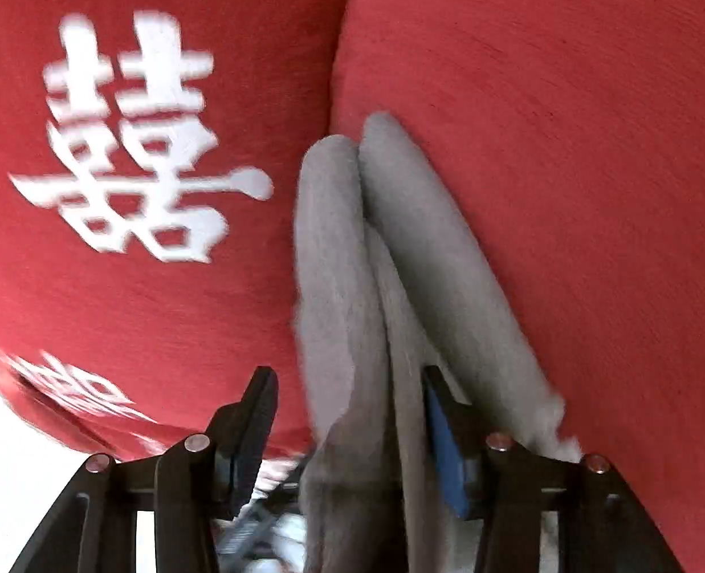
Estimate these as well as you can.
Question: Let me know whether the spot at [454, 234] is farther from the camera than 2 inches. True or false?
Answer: true

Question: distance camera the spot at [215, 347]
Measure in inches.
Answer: 14.4 inches

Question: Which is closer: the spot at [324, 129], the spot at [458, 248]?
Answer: the spot at [458, 248]

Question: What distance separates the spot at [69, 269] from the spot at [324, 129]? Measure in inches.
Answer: 11.0 inches

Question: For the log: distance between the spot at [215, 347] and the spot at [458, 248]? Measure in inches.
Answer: 12.5 inches

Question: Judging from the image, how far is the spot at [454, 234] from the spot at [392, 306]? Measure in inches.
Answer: 1.4 inches

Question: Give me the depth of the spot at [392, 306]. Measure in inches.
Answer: 4.8 inches

